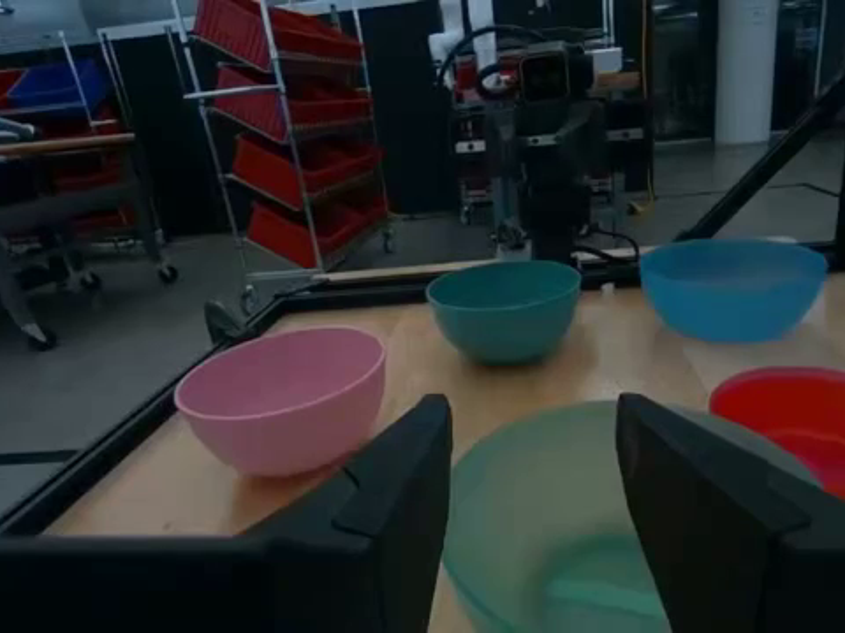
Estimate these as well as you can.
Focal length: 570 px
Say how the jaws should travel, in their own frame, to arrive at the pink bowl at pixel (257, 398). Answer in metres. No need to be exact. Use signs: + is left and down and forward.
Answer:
(+0.20, +0.16, +0.32)
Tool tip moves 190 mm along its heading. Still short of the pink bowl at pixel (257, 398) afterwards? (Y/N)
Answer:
Y.
